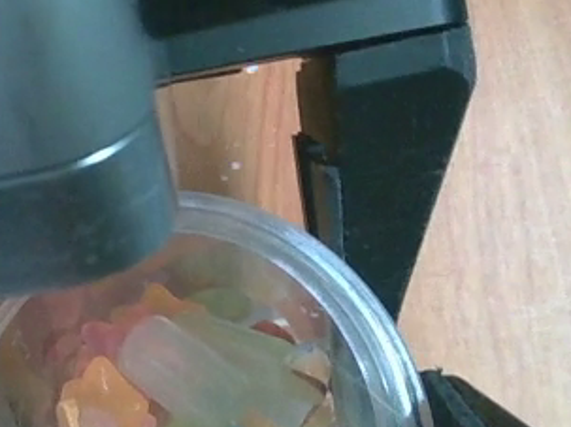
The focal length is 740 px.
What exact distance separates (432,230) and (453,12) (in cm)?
12.6

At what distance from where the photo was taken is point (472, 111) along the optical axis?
229mm

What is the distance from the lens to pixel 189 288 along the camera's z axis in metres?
0.11

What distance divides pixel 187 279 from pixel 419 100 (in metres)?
0.04

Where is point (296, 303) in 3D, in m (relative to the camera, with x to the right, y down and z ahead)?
(0.001, 0.012, 0.103)

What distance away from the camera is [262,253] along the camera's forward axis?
102 millimetres

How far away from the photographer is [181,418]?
104 millimetres

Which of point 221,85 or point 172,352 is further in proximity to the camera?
point 221,85

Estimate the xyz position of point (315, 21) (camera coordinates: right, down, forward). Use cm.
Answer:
(0.4, -2.5, 9.7)

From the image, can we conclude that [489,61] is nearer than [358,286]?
No

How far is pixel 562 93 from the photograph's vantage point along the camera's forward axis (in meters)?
0.23

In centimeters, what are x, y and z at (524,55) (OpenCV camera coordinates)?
(7.1, -4.8, 23.4)

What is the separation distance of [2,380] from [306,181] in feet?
0.18

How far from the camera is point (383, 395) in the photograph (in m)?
0.10

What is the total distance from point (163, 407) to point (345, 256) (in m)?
0.04

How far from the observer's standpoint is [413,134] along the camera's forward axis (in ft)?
0.35

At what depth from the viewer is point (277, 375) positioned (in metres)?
0.10

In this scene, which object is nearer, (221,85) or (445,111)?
(445,111)

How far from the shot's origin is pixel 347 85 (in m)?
0.10

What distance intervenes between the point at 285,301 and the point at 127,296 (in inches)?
0.94

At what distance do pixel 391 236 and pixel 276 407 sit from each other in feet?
0.10
